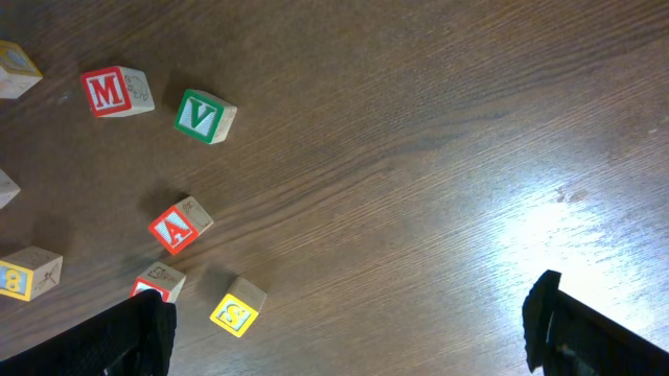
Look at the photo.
**Is it true that the block at pixel (31, 266) is anywhere but the right half of the image?**
yes

**Would nudging the block at pixel (31, 266) a little to the left in the camera's view make the gap between the block at pixel (31, 266) and the gripper larger or smaller?**
larger

**Sweeping sideways from the photo's centre, which direction gets you to the edge without ever passing the cube at pixel (117, 84), right or left?**
right

**Which side, left or right, should the arm veer to deliberately nudge the cube at pixel (117, 84)?**
left

